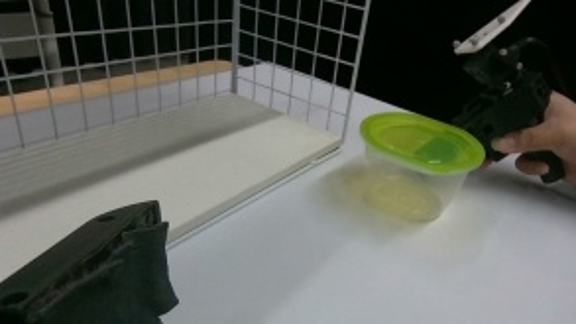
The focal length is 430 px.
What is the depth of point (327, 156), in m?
0.429
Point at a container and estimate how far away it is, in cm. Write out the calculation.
Position in the image: (415, 181)
Edges: (366, 152), (461, 184)
Size in the image = sqrt((461 - 366)^2 + (184 - 152)^2) = 100 px
True size: about 8.2 cm
Distance = focal length * true size / size in the image = 430 * 8.2 / 100 = 35.3 cm
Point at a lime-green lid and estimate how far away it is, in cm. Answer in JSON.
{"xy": [421, 142], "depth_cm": 38.5}
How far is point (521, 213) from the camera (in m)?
0.404
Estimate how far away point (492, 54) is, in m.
0.373
